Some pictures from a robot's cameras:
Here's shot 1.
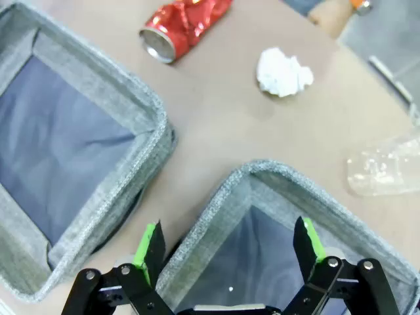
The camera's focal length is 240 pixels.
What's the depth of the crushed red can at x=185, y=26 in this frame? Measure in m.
0.236 m
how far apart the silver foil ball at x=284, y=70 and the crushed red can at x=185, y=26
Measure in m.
0.119 m
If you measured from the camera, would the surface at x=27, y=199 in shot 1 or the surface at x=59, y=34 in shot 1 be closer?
The surface at x=59, y=34 in shot 1
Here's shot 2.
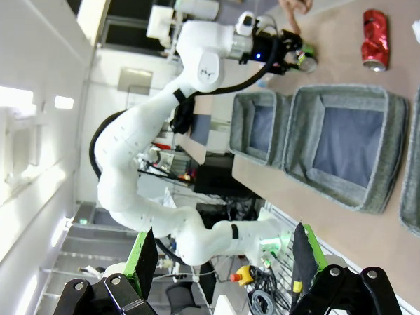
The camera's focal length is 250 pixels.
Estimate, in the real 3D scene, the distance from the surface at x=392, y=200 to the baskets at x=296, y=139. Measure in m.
0.293 m
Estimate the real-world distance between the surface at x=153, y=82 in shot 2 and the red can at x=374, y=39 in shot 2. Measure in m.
5.990 m
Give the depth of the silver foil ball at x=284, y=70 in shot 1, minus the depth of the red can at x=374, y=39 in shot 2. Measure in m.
-0.163 m
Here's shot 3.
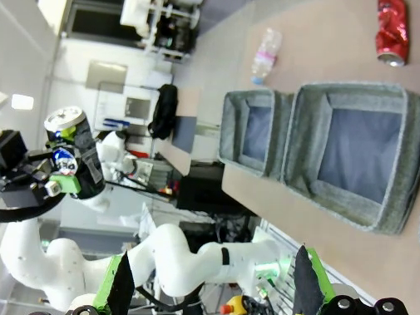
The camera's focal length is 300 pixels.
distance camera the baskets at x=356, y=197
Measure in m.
0.517 m
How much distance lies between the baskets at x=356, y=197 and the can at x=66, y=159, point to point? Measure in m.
0.482 m
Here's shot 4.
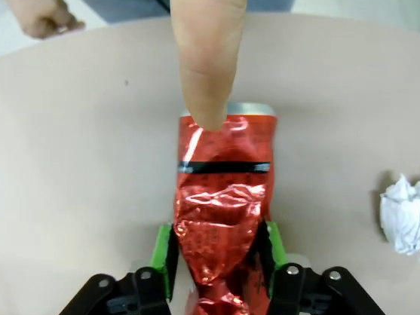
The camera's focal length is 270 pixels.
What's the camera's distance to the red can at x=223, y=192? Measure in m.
0.133 m
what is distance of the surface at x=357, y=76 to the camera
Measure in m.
0.159 m
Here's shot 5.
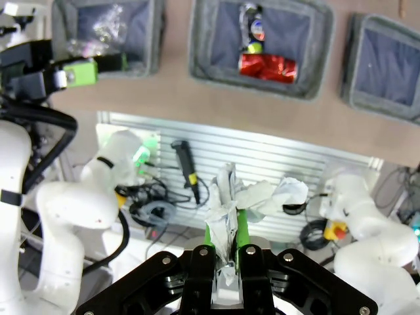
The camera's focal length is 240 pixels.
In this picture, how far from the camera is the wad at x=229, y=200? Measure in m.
0.143 m
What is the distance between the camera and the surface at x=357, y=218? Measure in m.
0.594 m
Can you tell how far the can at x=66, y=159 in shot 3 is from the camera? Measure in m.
0.342 m
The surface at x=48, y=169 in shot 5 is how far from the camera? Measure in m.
1.951 m
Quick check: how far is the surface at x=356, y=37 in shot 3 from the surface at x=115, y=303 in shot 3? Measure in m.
0.640 m
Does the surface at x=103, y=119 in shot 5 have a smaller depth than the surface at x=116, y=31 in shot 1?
No
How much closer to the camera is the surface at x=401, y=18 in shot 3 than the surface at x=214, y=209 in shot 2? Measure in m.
2.490 m
